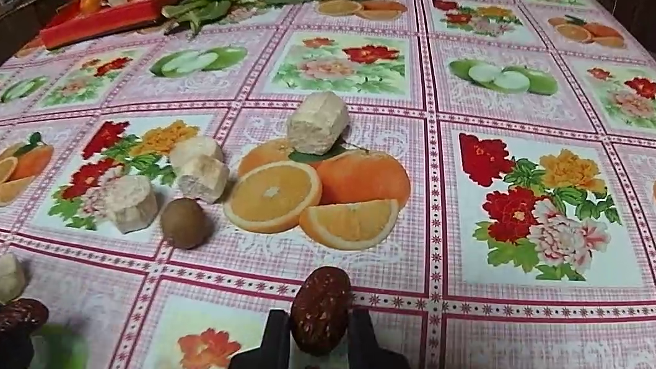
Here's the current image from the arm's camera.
Operator: How far should the jaws open to grab the beige fruit chunk seen at (314, 126)?
Robot: ~25 millimetres
Operator: The small smooth brown ball seen at (187, 224) to the orange seen at (269, 200), how far?
Robot: ~43 millimetres
Operator: How big is the beige fruit chunk seen at (314, 126) along its longest side?
Robot: ~35 millimetres
